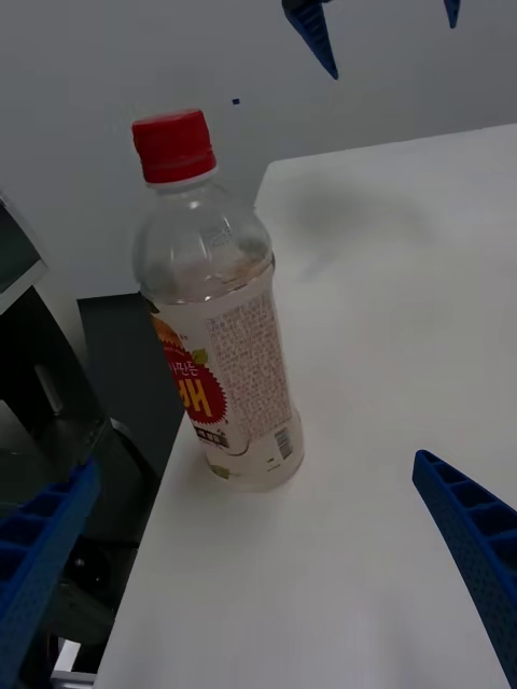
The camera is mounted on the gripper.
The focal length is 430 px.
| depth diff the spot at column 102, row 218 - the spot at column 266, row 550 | 144.0 centimeters |
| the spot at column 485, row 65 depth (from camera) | 102.5 centimeters |
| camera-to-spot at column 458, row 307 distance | 38.1 centimeters |
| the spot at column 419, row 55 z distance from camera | 104.2 centimeters |
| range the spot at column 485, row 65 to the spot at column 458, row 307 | 99.6 centimeters |
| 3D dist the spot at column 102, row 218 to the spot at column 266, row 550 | 168.0 centimeters |
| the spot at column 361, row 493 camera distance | 24.4 centimeters |
